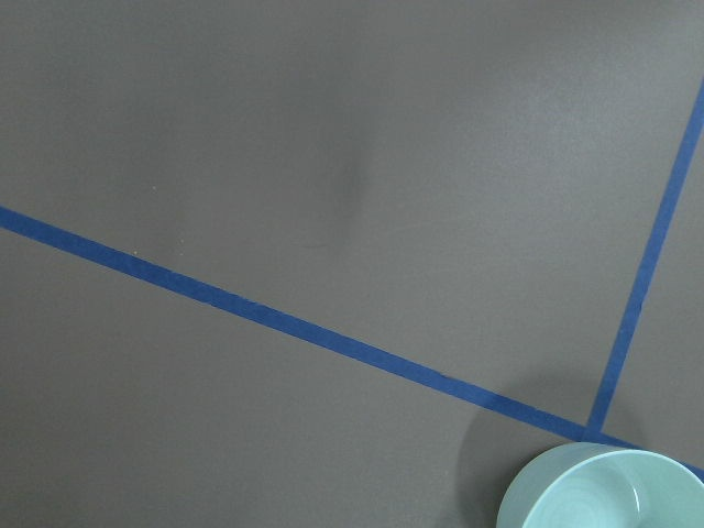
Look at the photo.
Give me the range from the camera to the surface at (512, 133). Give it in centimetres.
29.3 cm

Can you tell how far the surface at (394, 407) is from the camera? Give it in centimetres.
28.5 cm

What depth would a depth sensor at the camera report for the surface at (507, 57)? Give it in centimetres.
29.2 cm

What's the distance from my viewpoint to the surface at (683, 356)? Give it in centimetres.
30.5 cm

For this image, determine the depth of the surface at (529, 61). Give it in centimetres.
29.4 cm

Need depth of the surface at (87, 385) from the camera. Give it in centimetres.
26.6 cm

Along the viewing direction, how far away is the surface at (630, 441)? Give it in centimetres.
30.0 cm

